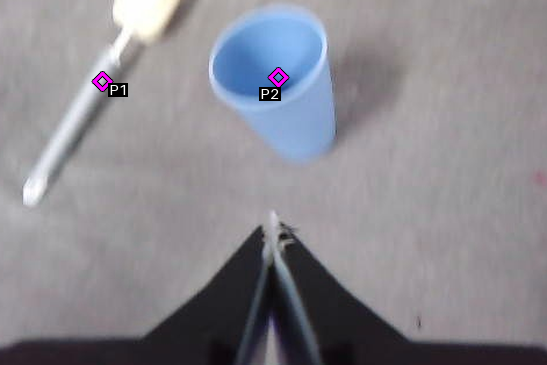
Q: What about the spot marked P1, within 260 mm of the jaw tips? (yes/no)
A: No
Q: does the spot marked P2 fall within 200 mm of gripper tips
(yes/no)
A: No
